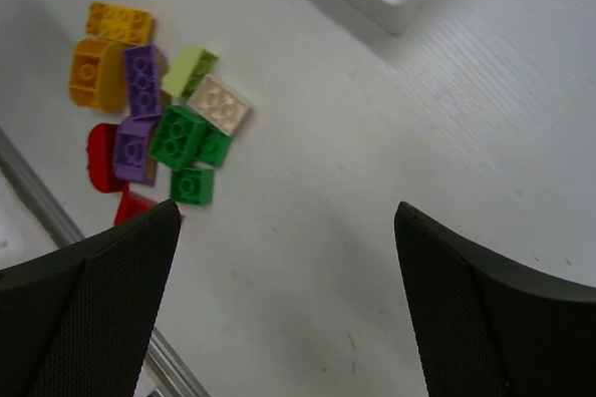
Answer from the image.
the location of the yellow-green lego seen at 196,61 relative to the dark green lego seen at 214,148, in camera left/right, up/down, forward/back: 1.1 cm to the left, 7.2 cm up and 1.9 cm back
The green brick seen at 192,183 is the target; the vertical direction the yellow-green lego seen at 196,61 needs to travel in the image is down.
Seen from the camera, the offset of the yellow-green lego seen at 196,61 from the small tan plastic brick seen at 214,100 is 1.3 cm to the left, 3.1 cm up and 1.0 cm back.
to get centred horizontally in the frame, the green brick seen at 192,183 needs to go right.
